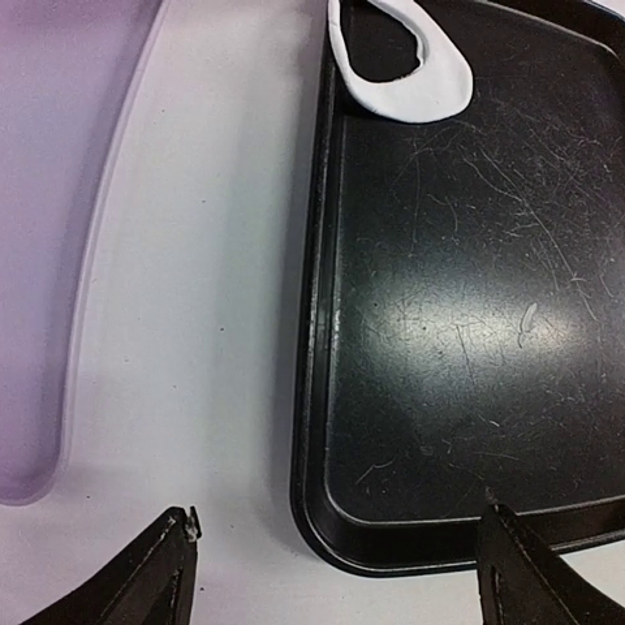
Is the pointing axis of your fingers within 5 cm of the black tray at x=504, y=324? no
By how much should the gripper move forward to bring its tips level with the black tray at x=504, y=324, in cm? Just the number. 11.9
